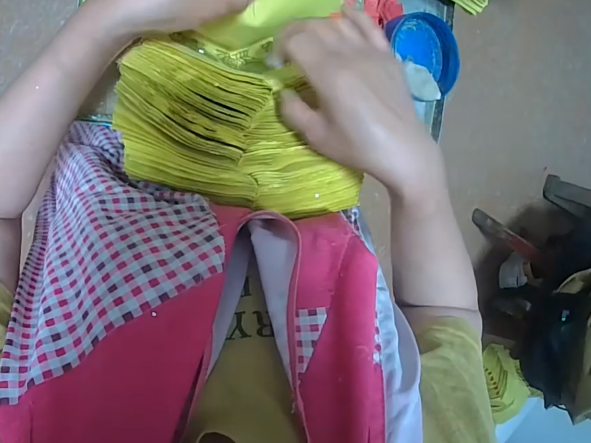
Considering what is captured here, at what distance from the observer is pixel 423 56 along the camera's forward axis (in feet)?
1.67

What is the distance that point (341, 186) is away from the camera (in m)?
0.37

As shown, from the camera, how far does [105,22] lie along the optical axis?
0.21 metres

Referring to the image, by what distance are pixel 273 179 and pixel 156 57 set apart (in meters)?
0.14

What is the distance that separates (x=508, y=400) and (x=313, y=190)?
147.1 centimetres

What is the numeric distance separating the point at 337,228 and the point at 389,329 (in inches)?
3.29

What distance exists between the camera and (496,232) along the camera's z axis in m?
1.18

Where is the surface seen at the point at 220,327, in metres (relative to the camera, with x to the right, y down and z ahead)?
(-0.044, 0.066, 0.245)

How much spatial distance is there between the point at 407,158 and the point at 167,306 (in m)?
0.18

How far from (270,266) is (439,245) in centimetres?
14.6

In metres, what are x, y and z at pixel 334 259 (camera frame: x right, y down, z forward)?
(0.027, 0.027, 0.288)

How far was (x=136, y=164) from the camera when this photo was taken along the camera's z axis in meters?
0.31

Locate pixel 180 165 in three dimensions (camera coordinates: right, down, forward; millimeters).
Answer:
(-90, -44, 315)

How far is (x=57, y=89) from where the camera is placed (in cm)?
22.5

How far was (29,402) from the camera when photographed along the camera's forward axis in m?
0.16

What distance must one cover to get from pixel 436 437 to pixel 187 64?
0.31 metres

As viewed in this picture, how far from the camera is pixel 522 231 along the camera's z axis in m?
1.33

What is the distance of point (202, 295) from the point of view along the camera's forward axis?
22.2 cm
